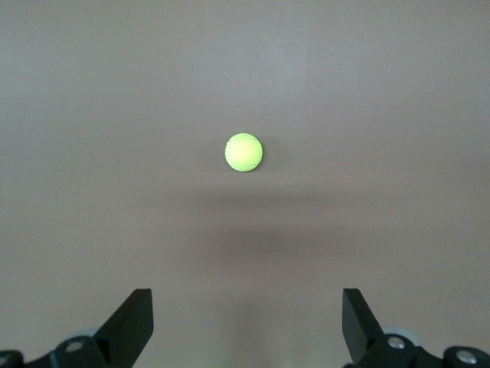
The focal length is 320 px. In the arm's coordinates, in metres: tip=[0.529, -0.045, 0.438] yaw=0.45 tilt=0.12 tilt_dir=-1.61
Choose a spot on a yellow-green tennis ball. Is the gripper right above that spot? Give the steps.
Yellow-green tennis ball: at (243, 147)
Where the gripper would land: (276, 158)
Error right in the picture ≈ -0.055 m
Error up in the picture ≈ 0.027 m
Picture right, in the arm's axes = (cos(yaw), sin(yaw)) = (cos(0.45), sin(0.45)) = (0.900, 0.435)
Picture up, in the arm's axes = (-sin(yaw), cos(yaw)) = (-0.435, 0.900)
Move = error right · picture right + error up · picture up = -0.055 · (0.900, 0.435) + 0.027 · (-0.435, 0.900) = (-0.061, 0.000) m
New position = tip + move = (0.529, -0.045) + (-0.061, 0.000) = (0.468, -0.045) m
Distance to move = √((-0.061)² + 0.000²) = 0.061 m
Lined up (within 0.02 m)? 0.061 ≥ 0.02, so no
